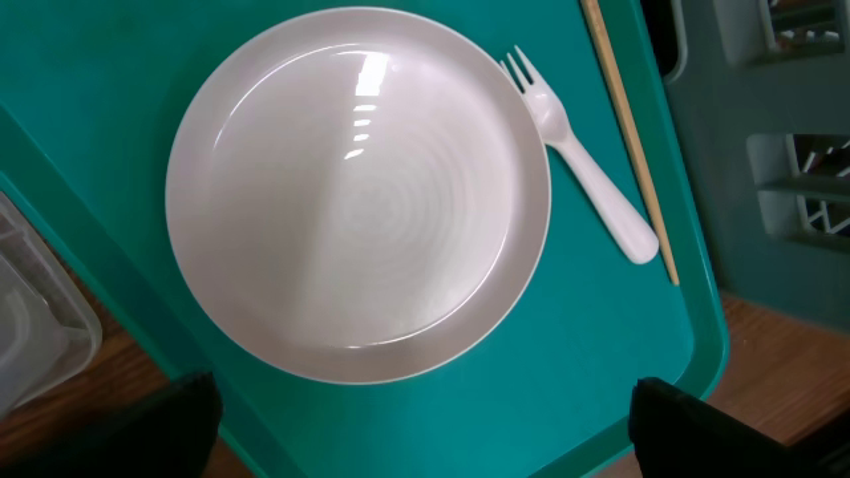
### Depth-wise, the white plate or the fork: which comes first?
Weighing the white plate against the fork for camera distance, the nearer is the white plate.

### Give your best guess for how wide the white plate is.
The white plate is approximately 183 mm in width.

